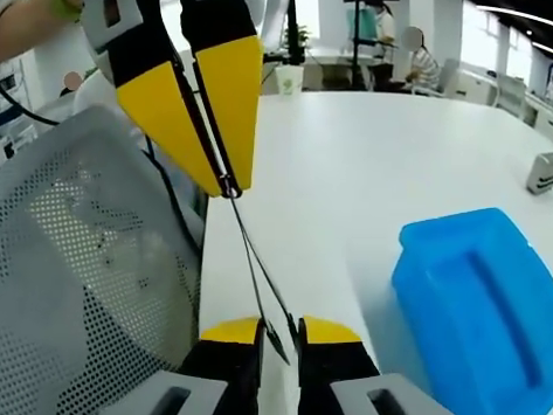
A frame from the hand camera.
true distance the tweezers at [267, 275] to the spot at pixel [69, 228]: 14.6 centimetres
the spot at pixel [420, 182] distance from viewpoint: 27.8 centimetres
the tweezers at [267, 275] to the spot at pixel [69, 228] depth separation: 7.3 centimetres
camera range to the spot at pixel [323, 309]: 16.5 centimetres
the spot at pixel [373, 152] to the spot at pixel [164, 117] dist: 33.7 centimetres
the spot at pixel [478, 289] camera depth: 15.0 centimetres
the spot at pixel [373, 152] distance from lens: 34.4 centimetres
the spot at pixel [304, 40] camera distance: 253.0 centimetres
